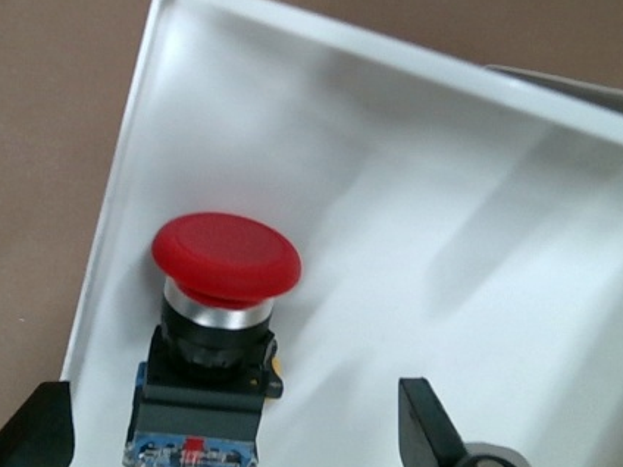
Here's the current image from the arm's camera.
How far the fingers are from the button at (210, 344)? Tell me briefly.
Measured from the fingertips, the button at (210, 344) is 2.9cm away.

